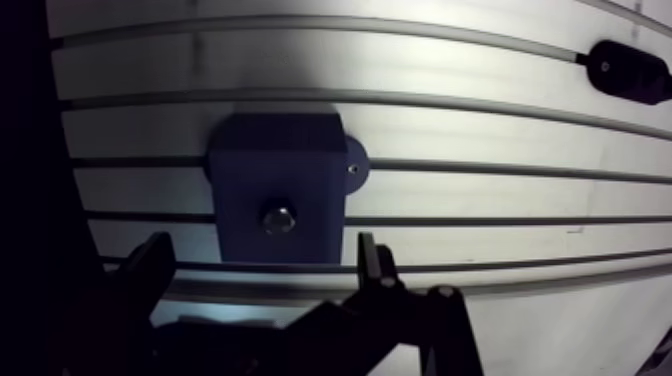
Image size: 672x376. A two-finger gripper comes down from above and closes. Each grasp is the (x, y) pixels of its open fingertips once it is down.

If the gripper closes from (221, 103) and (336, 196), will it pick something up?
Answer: No

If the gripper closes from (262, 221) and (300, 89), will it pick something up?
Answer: No

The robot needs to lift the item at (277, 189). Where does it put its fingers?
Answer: [[210, 191], [354, 194]]

